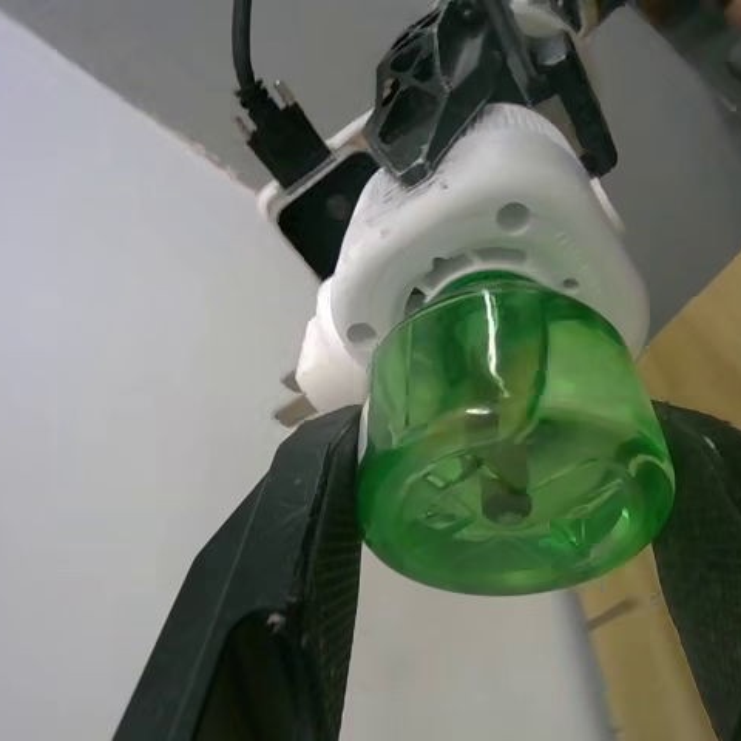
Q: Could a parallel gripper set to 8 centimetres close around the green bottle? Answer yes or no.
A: yes
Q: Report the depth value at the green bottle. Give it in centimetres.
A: around 7.5 centimetres
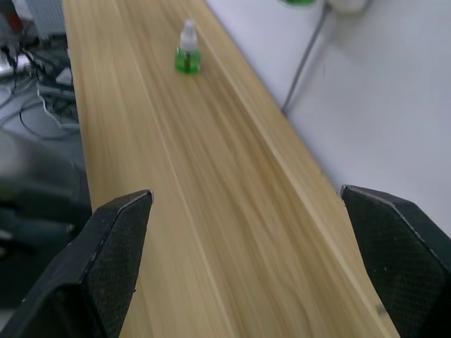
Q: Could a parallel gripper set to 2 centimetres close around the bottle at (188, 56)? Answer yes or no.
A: no
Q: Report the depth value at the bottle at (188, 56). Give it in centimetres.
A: around 44.0 centimetres
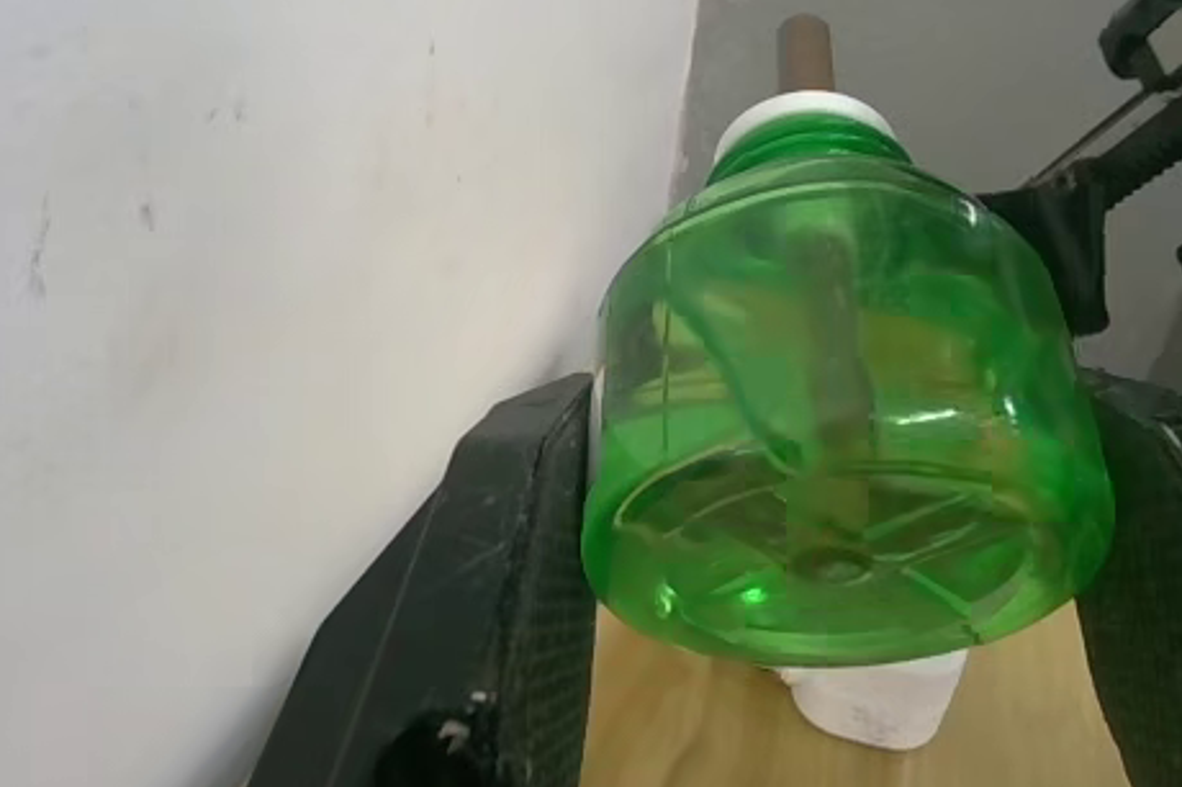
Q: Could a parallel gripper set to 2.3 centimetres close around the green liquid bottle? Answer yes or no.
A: no
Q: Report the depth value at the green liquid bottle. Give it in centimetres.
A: around 7.0 centimetres
